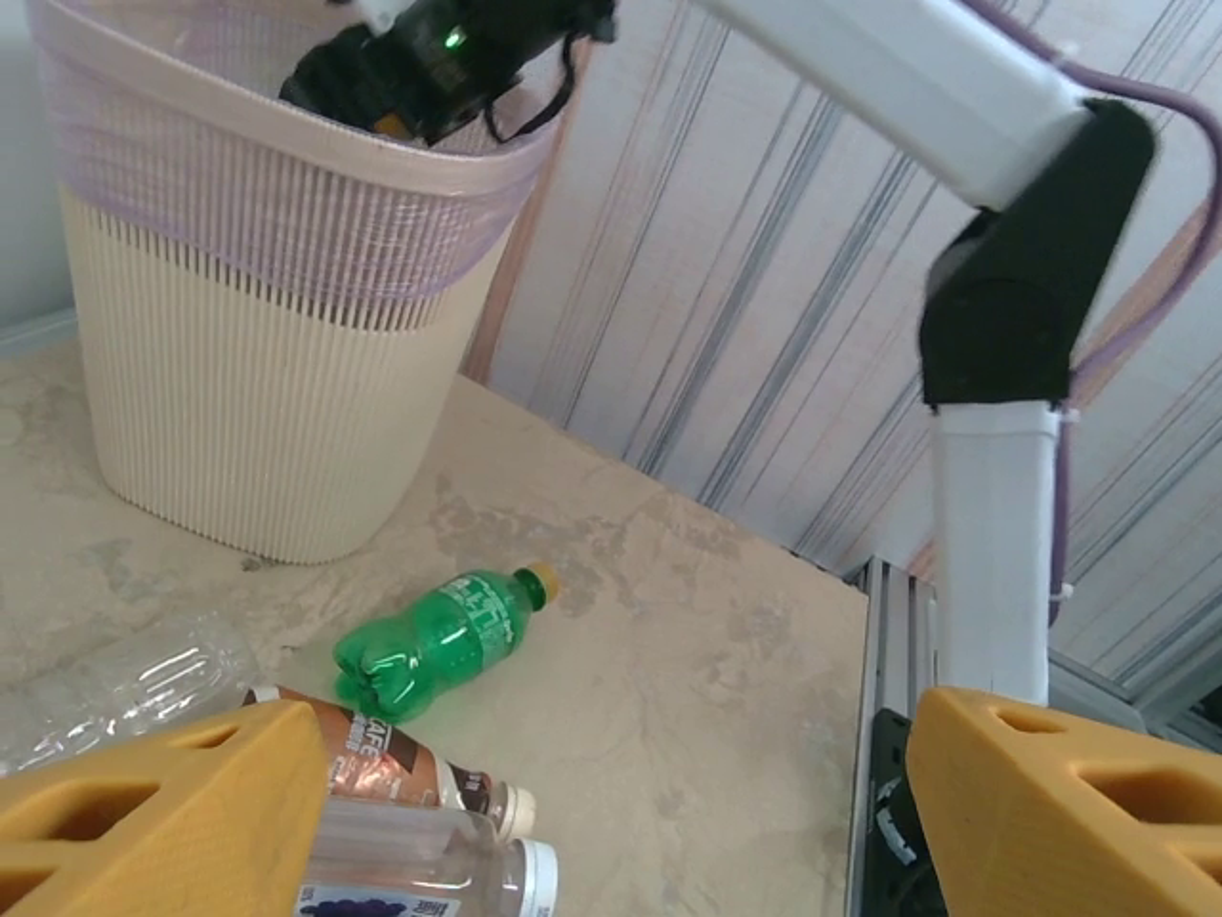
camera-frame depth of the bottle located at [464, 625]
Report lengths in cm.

44.6

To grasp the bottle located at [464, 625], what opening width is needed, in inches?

2.3

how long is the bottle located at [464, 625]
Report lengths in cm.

15.9

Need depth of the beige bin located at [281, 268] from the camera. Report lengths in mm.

361

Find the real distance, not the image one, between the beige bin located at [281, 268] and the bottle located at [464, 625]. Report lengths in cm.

22.4

